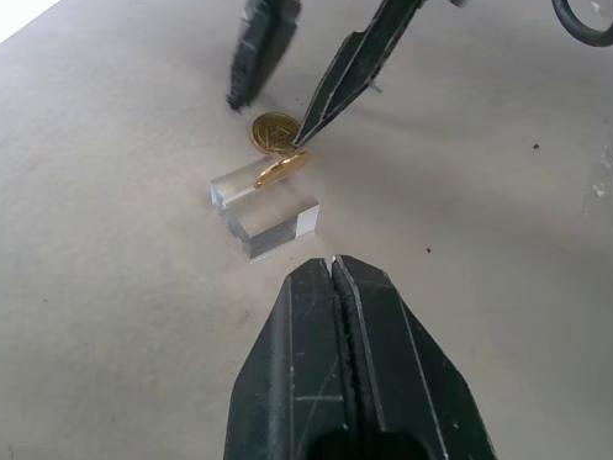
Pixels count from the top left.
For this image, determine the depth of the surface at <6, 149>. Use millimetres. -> 193mm.
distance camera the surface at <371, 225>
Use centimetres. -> The depth is 19.1cm.
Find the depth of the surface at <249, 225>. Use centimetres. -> The surface at <249, 225> sits about 17.1cm away.
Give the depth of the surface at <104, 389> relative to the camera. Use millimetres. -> Depth: 144mm.
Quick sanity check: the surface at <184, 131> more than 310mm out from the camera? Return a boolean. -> false
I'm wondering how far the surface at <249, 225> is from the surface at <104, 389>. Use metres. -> The distance is about 0.071m.
